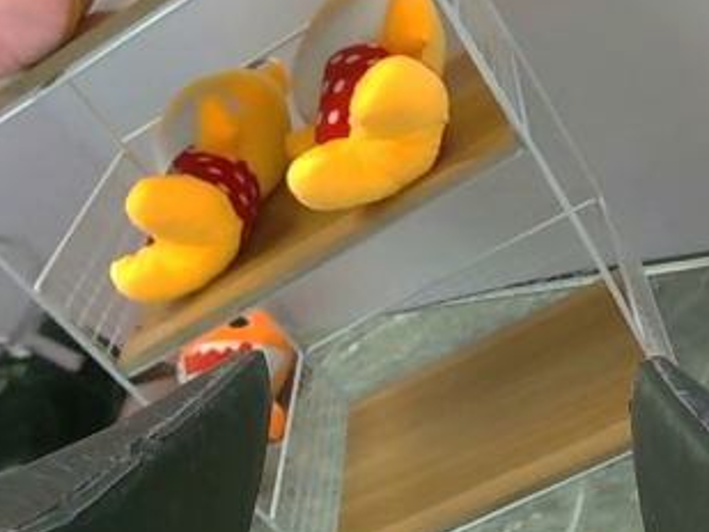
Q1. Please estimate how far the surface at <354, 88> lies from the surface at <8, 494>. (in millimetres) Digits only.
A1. 426

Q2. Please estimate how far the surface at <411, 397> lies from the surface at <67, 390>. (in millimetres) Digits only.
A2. 278

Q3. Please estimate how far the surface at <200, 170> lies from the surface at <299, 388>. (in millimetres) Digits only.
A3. 408

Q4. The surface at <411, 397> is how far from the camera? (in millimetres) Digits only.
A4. 790

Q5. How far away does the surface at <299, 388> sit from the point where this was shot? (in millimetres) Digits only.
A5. 939

